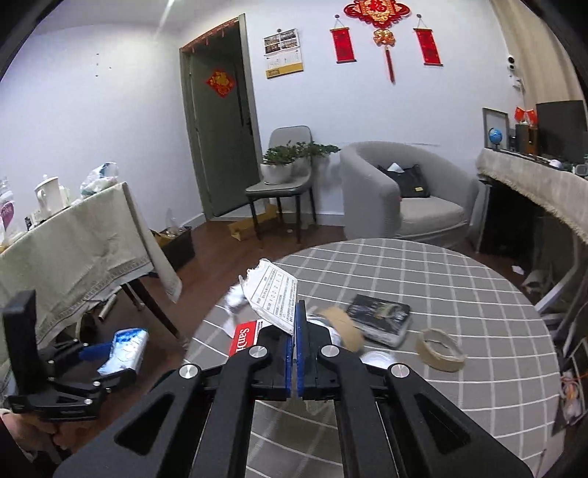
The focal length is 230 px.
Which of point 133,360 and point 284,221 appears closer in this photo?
point 133,360

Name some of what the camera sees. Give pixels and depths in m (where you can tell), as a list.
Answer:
- white paper sheet (275, 294): 0.110 m
- red-and-white printed card (245, 337)
- checked table (459, 287): 0.265 m

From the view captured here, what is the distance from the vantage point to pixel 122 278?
533 mm

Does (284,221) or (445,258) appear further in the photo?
(284,221)

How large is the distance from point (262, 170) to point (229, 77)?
1.74 metres

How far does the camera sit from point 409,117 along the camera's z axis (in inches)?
47.58

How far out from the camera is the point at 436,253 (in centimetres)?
35.1

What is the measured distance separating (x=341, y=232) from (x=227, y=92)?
2115 millimetres

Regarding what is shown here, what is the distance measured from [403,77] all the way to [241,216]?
2019 millimetres

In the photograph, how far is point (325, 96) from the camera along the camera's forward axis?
1.36 m

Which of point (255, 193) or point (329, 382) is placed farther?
point (255, 193)

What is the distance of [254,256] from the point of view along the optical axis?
5.030ft

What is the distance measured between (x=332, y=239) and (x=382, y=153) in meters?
0.70

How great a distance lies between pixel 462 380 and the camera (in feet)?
0.48

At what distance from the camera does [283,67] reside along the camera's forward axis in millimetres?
1346

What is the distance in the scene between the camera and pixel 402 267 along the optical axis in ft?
1.10

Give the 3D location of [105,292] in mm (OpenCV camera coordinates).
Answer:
(-550, 132, 481)

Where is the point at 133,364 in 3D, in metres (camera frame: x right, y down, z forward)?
(-0.166, 0.121, 0.167)
